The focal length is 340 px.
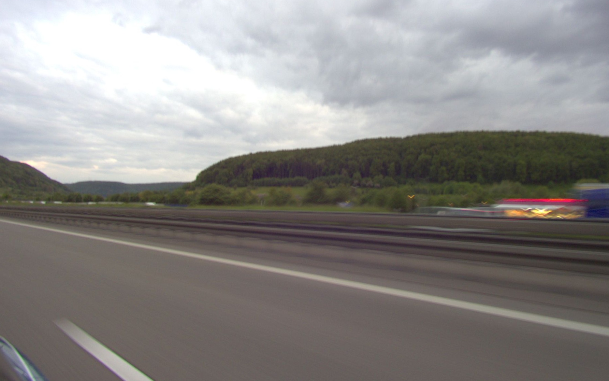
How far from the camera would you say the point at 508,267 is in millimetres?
5703

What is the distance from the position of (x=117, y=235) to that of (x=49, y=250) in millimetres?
4676

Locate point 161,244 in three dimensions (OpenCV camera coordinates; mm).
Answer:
(-5127, 1890, 11995)

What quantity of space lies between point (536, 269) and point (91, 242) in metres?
13.9

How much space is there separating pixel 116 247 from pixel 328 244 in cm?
786

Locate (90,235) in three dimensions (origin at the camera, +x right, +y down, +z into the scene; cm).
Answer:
(-997, 204, 1552)

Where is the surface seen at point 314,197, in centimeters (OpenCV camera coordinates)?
(213, 156, 7902)

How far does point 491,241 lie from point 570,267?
3092mm

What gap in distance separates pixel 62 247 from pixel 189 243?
4169 millimetres

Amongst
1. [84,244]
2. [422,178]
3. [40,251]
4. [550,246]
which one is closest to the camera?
[550,246]

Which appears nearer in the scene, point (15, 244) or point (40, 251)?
point (40, 251)

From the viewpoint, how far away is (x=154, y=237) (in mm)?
14360

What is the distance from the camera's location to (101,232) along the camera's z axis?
17.3 metres

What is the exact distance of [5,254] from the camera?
9834 mm

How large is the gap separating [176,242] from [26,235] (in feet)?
29.9

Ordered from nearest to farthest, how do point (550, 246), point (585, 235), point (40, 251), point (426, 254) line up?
point (585, 235) < point (426, 254) < point (550, 246) < point (40, 251)

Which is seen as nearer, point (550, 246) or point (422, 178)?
point (550, 246)

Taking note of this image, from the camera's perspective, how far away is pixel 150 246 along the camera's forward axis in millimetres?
11626

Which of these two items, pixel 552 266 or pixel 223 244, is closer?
pixel 552 266

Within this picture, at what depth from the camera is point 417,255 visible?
258 inches

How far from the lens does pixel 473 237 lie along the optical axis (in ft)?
27.2

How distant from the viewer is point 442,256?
6.28 m

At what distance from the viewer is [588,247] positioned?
7117 millimetres
